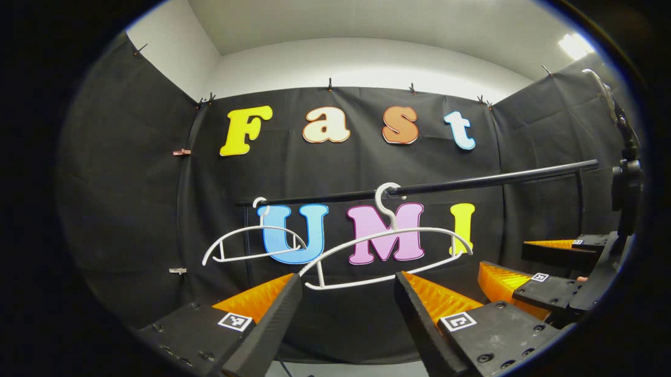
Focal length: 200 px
The black rail at (478,181) sits 9.3 inches from the camera.
The camera depth at the surface at (394,266) is 27.3 inches.
From the viewpoint of this photo, the surface at (208,108) is 37.7 inches away.
The surface at (258,219) has a depth from the camera of 29.6 inches.
Seen from the camera, the surface at (326,40) lies further off than the surface at (207,221) by about 27.5 inches.
Between the surface at (389,324) and the surface at (229,284), the lens is nearest to the surface at (389,324).
